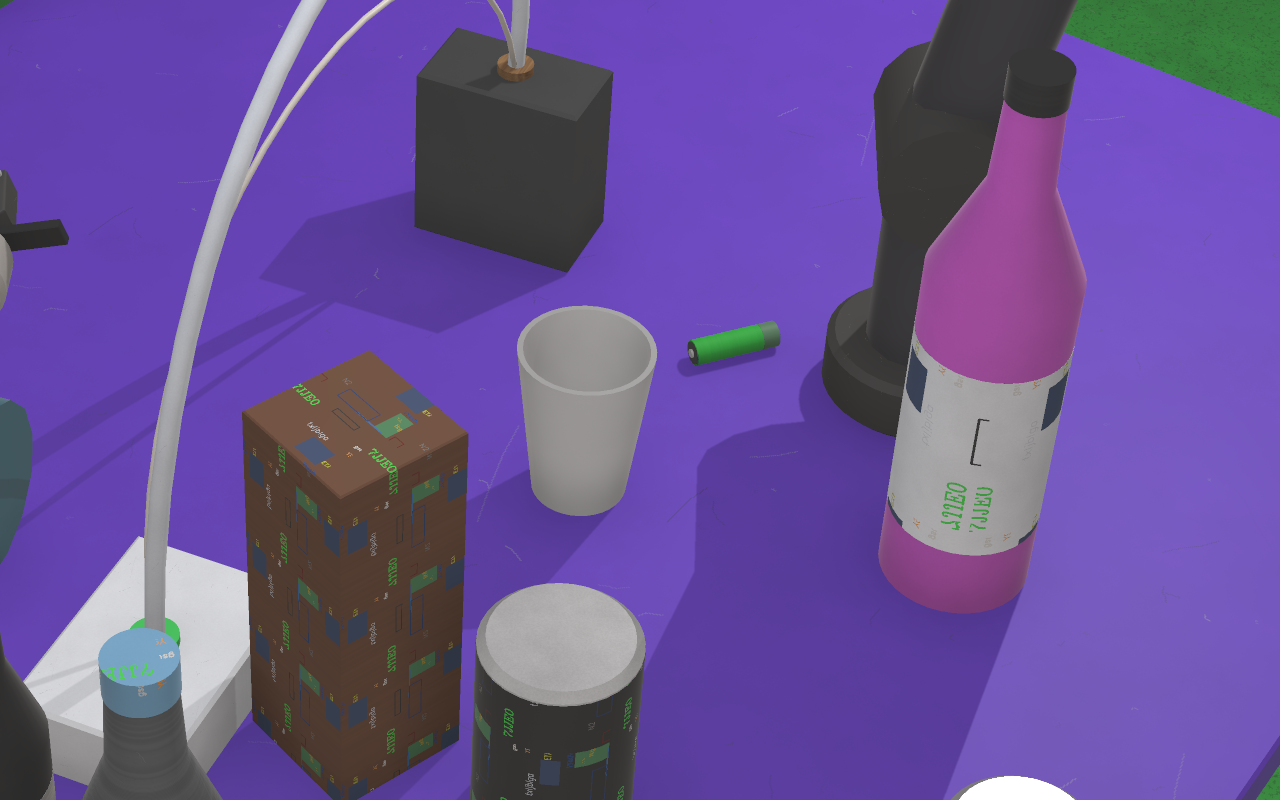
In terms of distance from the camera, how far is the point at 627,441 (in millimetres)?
1474

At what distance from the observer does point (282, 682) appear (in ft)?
4.382

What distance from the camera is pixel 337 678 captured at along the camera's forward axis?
1289 mm

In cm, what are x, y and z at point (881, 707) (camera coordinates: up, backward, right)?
(-14.7, -141.2, 11.6)

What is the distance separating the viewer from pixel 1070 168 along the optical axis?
1.757 meters

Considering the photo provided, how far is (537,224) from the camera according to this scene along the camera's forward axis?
5.365ft

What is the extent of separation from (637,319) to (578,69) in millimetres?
141

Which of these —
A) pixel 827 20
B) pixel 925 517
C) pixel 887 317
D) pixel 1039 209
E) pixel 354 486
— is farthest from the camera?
pixel 827 20

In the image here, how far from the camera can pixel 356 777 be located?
4.383 feet

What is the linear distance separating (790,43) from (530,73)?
0.285 meters

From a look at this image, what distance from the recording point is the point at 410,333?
5.256 ft

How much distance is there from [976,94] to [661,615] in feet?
0.977

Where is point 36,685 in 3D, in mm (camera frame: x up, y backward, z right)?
(-129, -1334, -273)

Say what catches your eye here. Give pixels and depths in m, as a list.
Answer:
- bottle (988, 364): 1.360 m
- can (556, 696): 1.255 m

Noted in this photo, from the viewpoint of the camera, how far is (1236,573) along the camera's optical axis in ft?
4.916

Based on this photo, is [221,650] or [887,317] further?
[887,317]

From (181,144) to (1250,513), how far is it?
0.648 metres

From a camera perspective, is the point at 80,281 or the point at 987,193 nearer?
the point at 987,193
